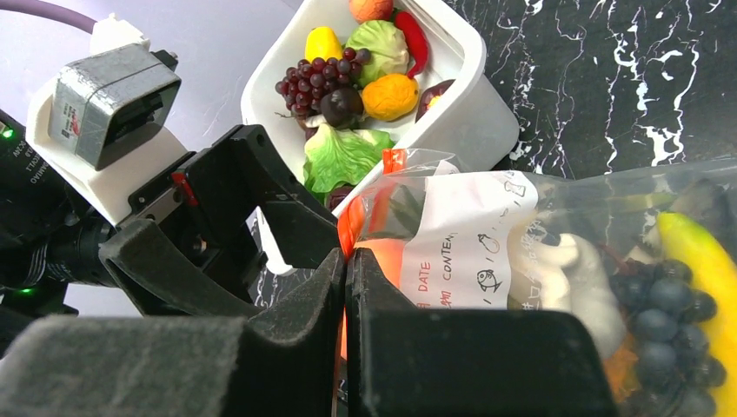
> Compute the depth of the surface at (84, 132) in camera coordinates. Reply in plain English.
From the viewpoint of this photo, the surface at (84, 132) is 0.149 m away.
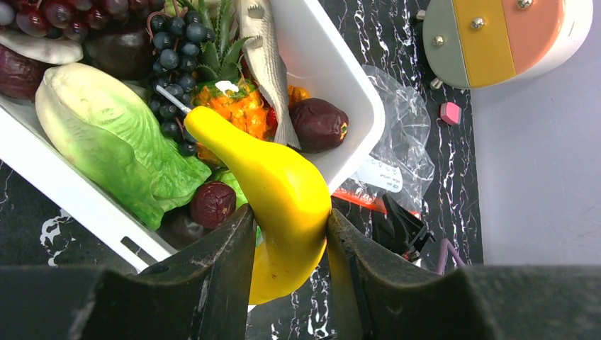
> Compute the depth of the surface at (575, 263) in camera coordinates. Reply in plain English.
From the viewpoint of this photo, the surface at (575, 263) is 0.636 m away.
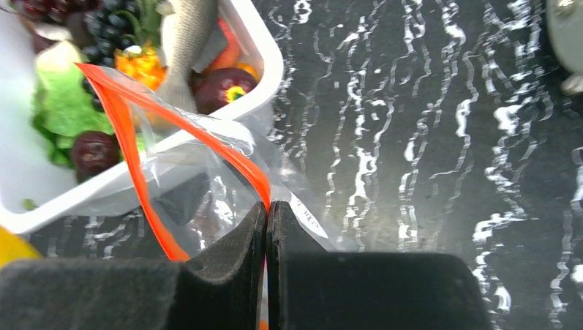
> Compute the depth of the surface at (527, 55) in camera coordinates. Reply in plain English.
From the viewpoint of this photo, the surface at (527, 55) is 0.424 m away.
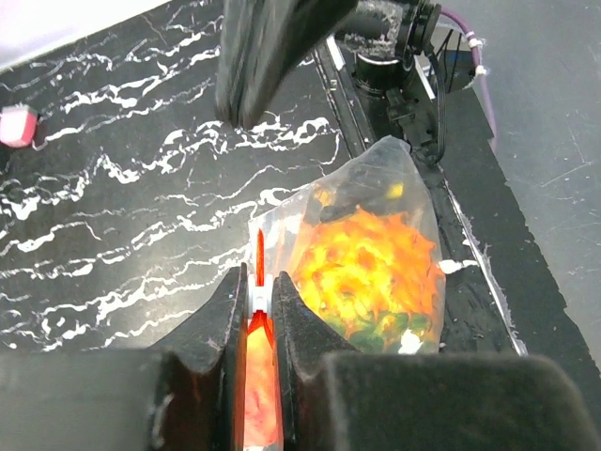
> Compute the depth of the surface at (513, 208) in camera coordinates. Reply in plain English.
From the viewpoint of this photo, the surface at (513, 208) is 0.414 m away.
